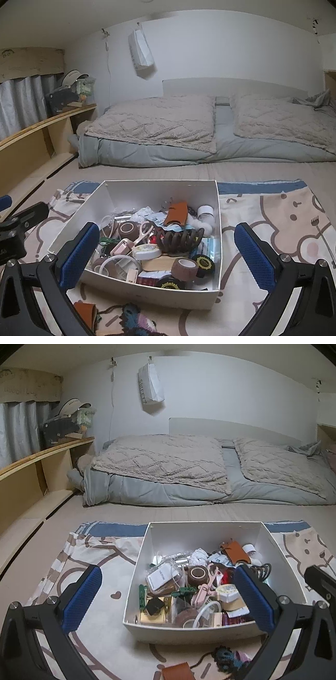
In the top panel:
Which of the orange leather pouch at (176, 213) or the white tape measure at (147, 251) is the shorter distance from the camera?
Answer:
the white tape measure
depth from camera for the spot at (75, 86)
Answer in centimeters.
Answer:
approximately 86.6 cm
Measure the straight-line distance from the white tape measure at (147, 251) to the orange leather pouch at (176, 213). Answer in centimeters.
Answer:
approximately 11.6 cm
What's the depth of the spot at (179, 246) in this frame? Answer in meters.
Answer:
approximately 0.251 m
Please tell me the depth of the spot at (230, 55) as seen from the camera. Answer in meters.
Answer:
approximately 0.816 m
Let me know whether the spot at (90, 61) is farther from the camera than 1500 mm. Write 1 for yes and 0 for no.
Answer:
0
